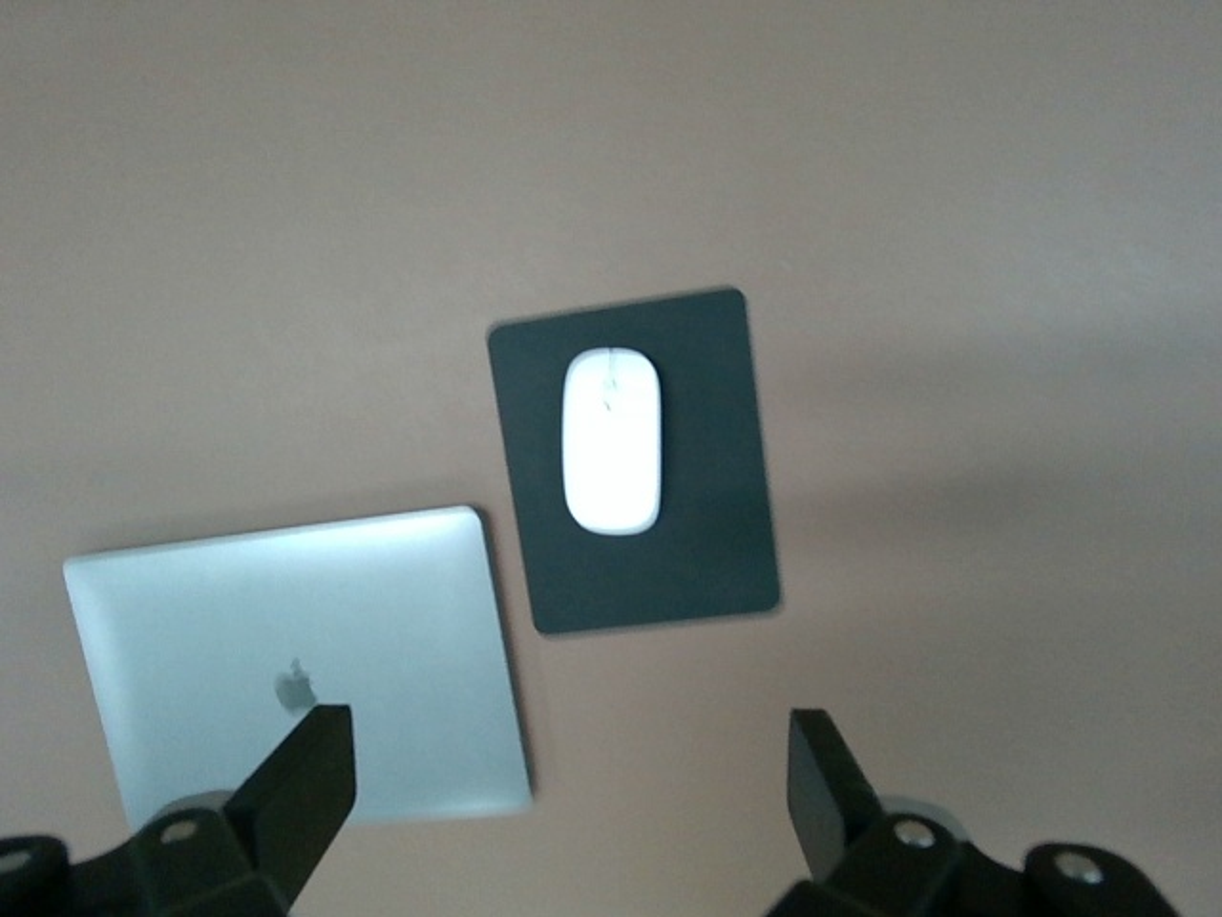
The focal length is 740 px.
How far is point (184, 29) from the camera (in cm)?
46.1
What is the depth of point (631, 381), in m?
0.445
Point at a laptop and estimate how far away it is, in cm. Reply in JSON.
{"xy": [214, 639], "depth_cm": 51.0}
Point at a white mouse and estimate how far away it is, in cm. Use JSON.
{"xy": [613, 392], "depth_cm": 44.5}
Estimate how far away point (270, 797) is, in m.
0.115
